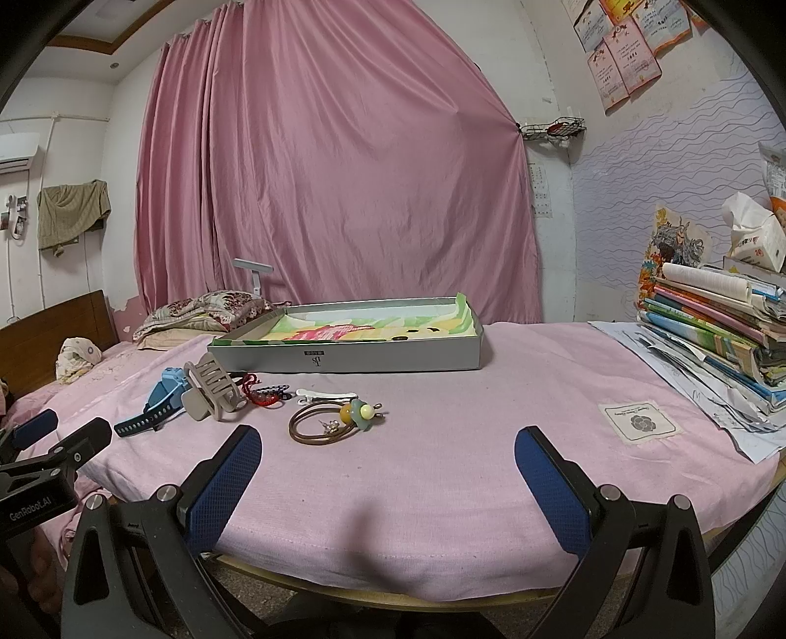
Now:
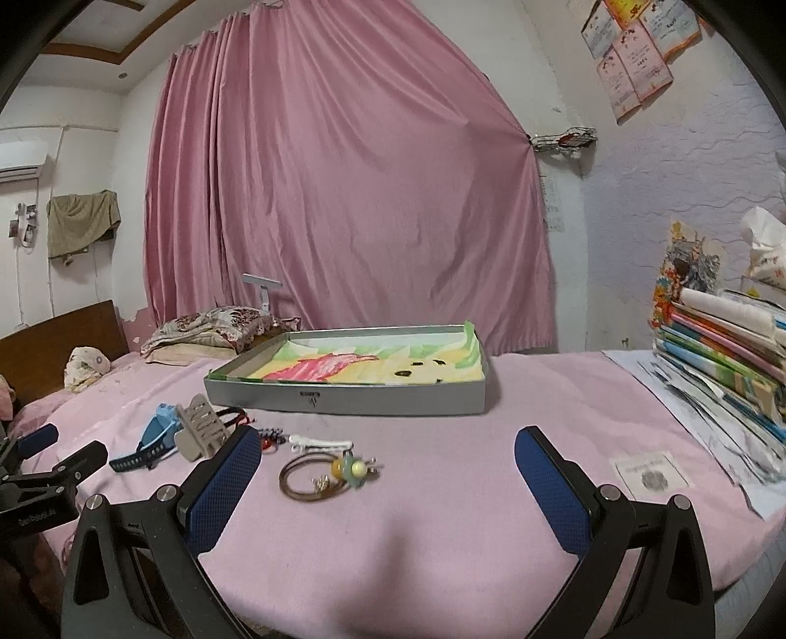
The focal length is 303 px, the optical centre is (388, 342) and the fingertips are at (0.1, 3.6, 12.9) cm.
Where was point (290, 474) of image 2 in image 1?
[299, 423]
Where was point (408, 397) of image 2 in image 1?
[408, 352]
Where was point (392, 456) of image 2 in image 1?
[396, 405]
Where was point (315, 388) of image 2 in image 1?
[319, 346]
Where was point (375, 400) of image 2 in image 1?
[376, 357]
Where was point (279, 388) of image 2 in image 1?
[283, 349]
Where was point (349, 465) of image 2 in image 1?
[358, 408]
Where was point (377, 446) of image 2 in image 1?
[380, 396]
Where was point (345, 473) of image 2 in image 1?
[354, 416]
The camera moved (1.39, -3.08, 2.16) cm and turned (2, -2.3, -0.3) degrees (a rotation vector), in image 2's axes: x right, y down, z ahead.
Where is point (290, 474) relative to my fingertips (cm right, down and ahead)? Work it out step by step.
Match in image 1: (299, 423)
Lens distortion: too large to triangulate
Depth ≈ 22.0 cm
Right of the camera ≈ -8.0 cm
Down from the camera ≈ 10.7 cm
From the fingertips = (right, down, depth) − fingertips = (-8.0, 10.7, 22.0) − (0.1, 3.6, 12.9) = (-8.1, 7.1, 9.1) cm
Between the fingers? no
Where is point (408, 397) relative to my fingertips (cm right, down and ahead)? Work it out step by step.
Match in image 1: (408, 352)
Lens distortion: small
Corrected for the turn = (408, 352) rotated by (-2, 2.3, 0.3) degrees = (420, 363)
Parallax in y = 363 − 397 = -34 px
Pixels from centre = 363 − 342 = 21 px
Depth = (focal length × move down − pixels from centre × move ahead) / parallax = (303 × (-3.08) − 21 × 2.16) / (-34) = (-933.24 − 45.36) / (-34) = -978.6 / (-34) = 28.8 cm
Right of the camera = (x − centre x) × depth / focal length = (408 − 388) × 28.8 / 303 = 1.9 cm
Down from the camera = (y − centre y) × depth / focal length = (397 − 342) × 28.8 / 303 = 5.2 cm
From the fingertips = (right, down, depth) − fingertips = (1.9, 5.2, 28.8) − (0.1, 3.6, 12.9) = (1.8, 1.6, 15.9) cm
Between the fingers? no
